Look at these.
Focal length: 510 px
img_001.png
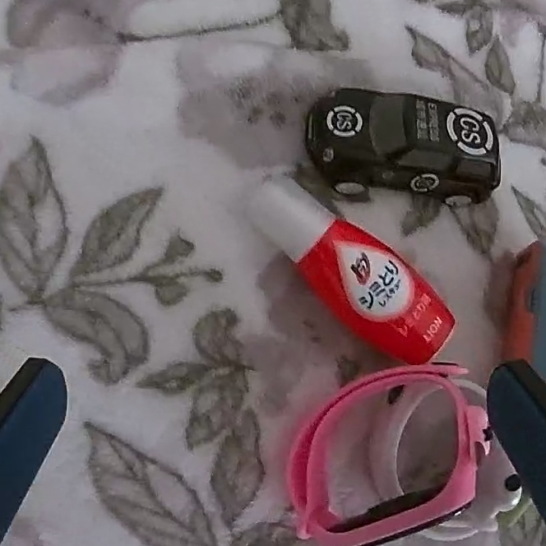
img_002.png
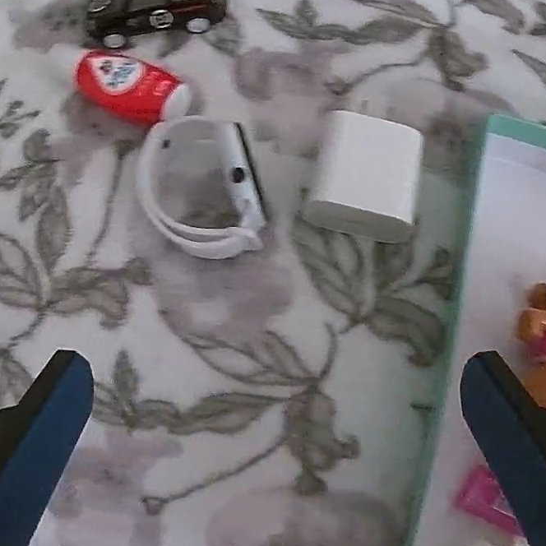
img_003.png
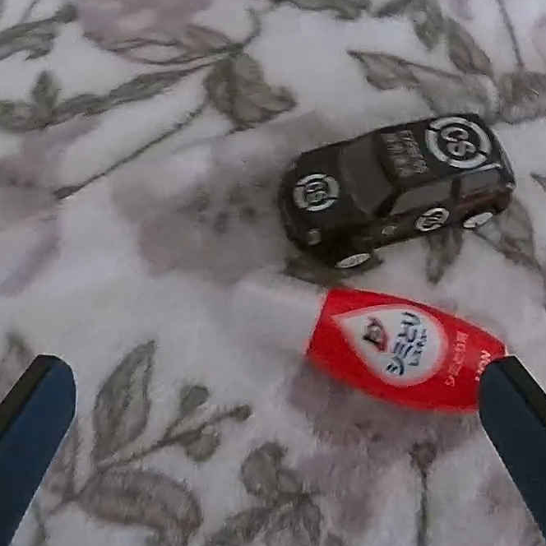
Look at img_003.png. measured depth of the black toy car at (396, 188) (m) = 0.133
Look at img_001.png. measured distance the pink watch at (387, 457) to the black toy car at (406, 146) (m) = 0.100
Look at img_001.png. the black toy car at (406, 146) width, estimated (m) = 0.034
